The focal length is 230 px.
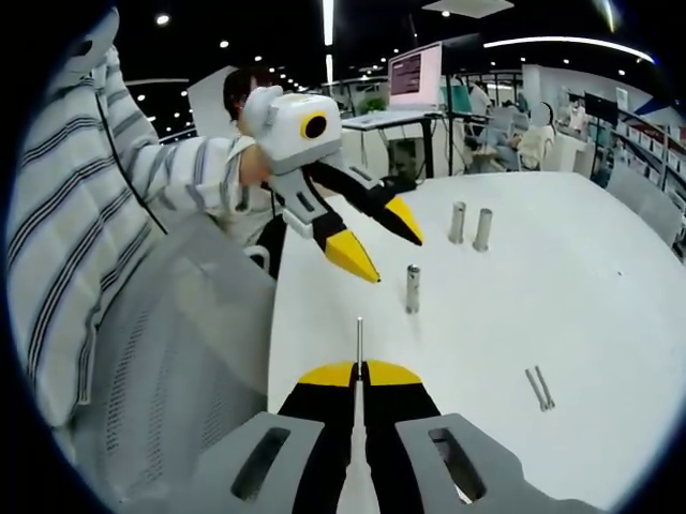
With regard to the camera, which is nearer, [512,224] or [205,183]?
[205,183]

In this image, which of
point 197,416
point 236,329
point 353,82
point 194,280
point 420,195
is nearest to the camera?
point 197,416

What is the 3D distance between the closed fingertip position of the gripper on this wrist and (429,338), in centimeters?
12.4

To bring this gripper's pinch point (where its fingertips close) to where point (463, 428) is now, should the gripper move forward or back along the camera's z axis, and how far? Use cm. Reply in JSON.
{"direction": "back", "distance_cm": 7.9}

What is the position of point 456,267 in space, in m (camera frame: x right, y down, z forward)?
(0.142, 0.008, 0.297)

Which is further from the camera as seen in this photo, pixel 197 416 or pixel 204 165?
pixel 204 165

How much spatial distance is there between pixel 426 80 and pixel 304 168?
613 millimetres

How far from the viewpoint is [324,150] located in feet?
0.65

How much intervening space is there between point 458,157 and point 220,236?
7.256 feet

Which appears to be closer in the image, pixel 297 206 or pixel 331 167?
pixel 297 206

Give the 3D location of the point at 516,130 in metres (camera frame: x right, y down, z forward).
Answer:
(2.296, -1.869, 2.210)

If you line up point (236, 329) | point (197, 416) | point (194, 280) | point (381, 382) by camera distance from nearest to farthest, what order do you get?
point (381, 382), point (197, 416), point (194, 280), point (236, 329)

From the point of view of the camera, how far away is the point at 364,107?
271.8 centimetres

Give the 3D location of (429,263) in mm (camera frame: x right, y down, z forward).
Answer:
(106, 4, 311)

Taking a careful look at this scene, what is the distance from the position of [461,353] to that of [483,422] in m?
0.08

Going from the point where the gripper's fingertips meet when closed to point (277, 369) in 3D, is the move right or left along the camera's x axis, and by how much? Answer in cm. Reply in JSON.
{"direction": "left", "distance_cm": 8.9}

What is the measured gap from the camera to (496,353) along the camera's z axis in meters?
0.19

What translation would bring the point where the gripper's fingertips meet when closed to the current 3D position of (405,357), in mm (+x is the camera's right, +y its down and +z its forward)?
(48, 35, 85)

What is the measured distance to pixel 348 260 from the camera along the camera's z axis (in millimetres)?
170

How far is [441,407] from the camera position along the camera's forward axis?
16.2cm

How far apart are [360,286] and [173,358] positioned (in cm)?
24.5

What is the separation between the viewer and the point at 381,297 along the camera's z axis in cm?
27.9

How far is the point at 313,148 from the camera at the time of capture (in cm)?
18.7

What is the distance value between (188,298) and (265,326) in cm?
11.3

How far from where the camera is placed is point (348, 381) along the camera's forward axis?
0.276 ft

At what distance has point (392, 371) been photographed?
96 millimetres

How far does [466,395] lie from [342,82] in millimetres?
5835
